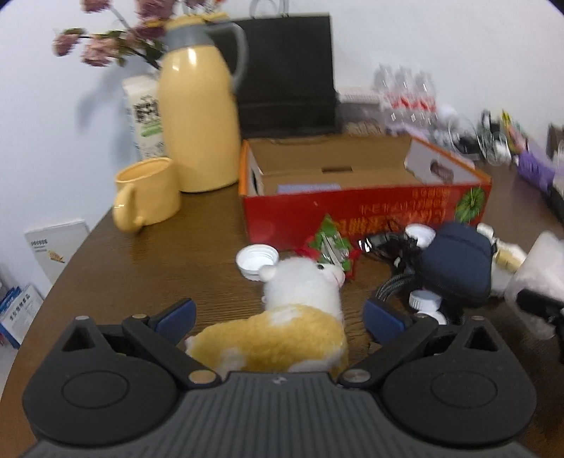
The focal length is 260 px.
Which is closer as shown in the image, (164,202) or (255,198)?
(255,198)

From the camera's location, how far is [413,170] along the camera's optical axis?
45.2 cm

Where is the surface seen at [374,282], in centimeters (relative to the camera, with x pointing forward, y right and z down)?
(23.8, 8.9, 4.5)

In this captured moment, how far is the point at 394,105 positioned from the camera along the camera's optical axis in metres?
0.567

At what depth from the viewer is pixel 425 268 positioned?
184 millimetres

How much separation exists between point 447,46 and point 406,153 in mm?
455

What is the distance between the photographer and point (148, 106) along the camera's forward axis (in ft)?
1.399

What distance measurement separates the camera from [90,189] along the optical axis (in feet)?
2.206

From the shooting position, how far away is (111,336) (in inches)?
3.12

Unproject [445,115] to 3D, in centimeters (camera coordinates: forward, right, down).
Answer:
(56.9, 45.4, -33.3)

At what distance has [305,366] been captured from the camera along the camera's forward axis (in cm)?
12.1

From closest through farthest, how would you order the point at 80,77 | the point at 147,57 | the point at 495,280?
the point at 495,280 → the point at 147,57 → the point at 80,77

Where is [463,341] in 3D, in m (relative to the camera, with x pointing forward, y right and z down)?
(0.068, 0.062, 0.036)

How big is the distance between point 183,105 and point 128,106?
6.72 inches

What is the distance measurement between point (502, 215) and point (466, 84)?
21.14 inches

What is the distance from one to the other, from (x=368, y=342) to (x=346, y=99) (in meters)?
0.452

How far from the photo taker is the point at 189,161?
1.320 ft

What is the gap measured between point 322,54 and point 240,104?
7.99 inches

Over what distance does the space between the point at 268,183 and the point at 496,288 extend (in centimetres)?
36.7

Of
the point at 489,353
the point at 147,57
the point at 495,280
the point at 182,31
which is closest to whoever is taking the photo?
the point at 489,353

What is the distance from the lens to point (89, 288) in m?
0.250

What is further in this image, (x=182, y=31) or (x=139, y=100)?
(x=139, y=100)

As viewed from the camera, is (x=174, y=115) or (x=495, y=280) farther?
(x=174, y=115)
